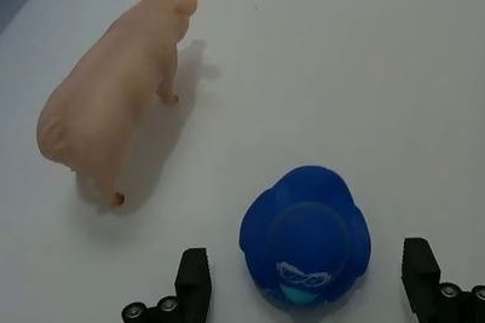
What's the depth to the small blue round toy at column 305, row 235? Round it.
15 cm
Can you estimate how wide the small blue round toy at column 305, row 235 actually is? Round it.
5 cm
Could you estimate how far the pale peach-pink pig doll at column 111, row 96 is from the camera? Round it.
16 cm
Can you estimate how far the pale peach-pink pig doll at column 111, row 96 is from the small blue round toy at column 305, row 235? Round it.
8 cm
